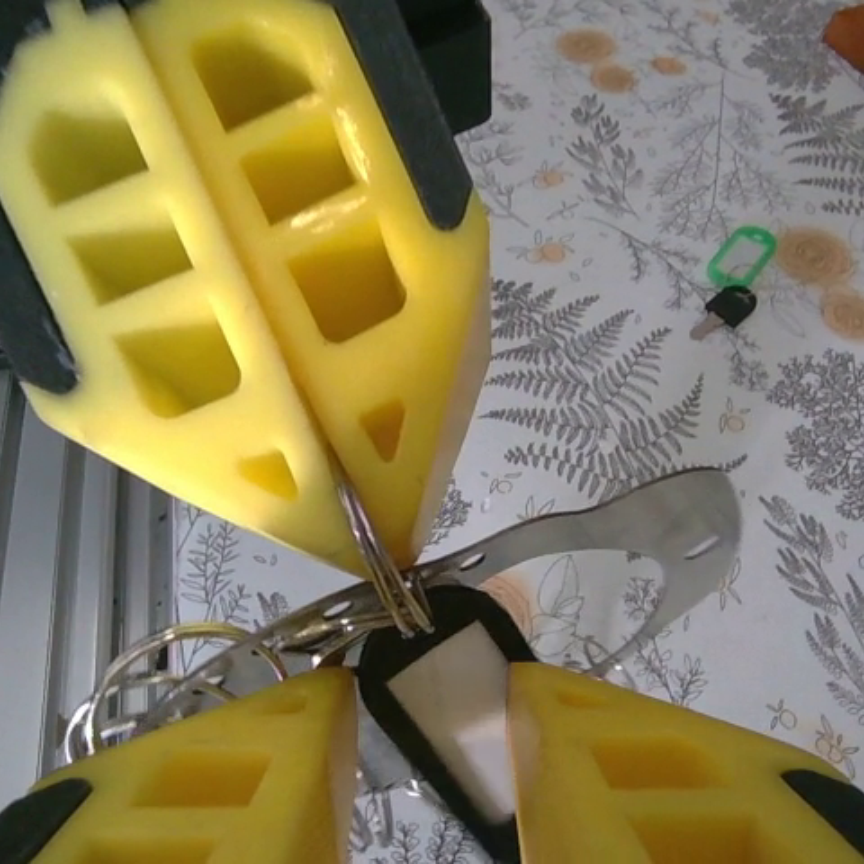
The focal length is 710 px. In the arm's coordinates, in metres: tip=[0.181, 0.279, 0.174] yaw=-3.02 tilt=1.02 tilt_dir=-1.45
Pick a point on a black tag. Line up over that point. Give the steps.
Black tag: at (431, 688)
Where the gripper would land: (431, 699)
Gap right in the picture ≈ 0.000 m
Gap up in the picture ≈ 0.001 m
Picture right, in the arm's axes = (cos(yaw), sin(yaw)) = (cos(-3.02), sin(-3.02)) = (-0.993, -0.121)
Picture up, in the arm's axes = (-sin(yaw), cos(yaw)) = (0.121, -0.993)
Move = gap right × picture right + gap up × picture up = 0.000 × (-0.993, -0.121) + 0.001 × (0.121, -0.993) = (0.000, -0.001) m
Target = tip + move = (0.181, 0.279) + (0.000, -0.001) = (0.181, 0.278) m
Distance to move = √(0.000² + (-0.001)²) = 0.001 m
Lined up before moving (within 0.02 m)? 0.001 < 0.02, so yes
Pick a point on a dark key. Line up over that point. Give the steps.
Dark key: at (735, 301)
Where the gripper would land: (431, 699)
Gap right in the picture ≈ 0.148 m
Gap up in the picture ≈ 0.211 m
Picture right, in the arm's axes = (cos(yaw), sin(yaw)) = (cos(-3.02), sin(-3.02)) = (-0.993, -0.121)
Picture up, in the arm's axes = (-sin(yaw), cos(yaw)) = (0.121, -0.993)
Move = gap right × picture right + gap up × picture up = 0.148 × (-0.993, -0.121) + 0.211 × (0.121, -0.993) = (-0.121, -0.227) m
Target = tip + move = (0.181, 0.279) + (-0.121, -0.227) = (0.060, 0.052) m
Distance to move = √((-0.121)² + (-0.227)²) = 0.257 m
Lined up before moving (within 0.02 m)? 0.257 ≥ 0.02, so no
